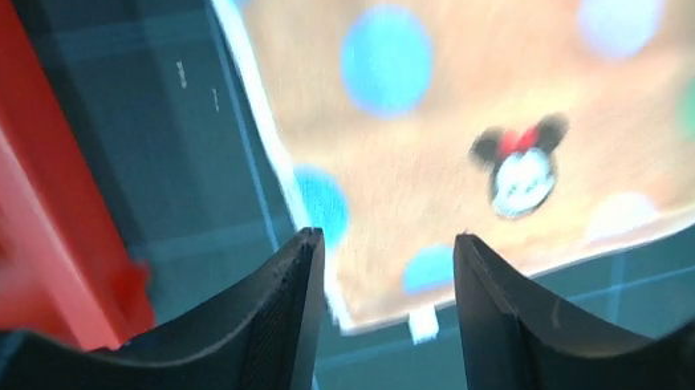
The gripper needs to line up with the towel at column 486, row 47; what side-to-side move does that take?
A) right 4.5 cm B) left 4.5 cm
A) right 4.5 cm
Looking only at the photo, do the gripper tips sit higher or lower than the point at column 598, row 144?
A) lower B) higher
A) lower
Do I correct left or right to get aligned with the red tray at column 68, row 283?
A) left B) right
A) left
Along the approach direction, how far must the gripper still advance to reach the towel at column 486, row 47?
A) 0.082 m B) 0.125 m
B) 0.125 m
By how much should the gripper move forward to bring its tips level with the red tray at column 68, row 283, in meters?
0.006 m
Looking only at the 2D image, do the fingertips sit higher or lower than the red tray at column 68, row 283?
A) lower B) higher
B) higher
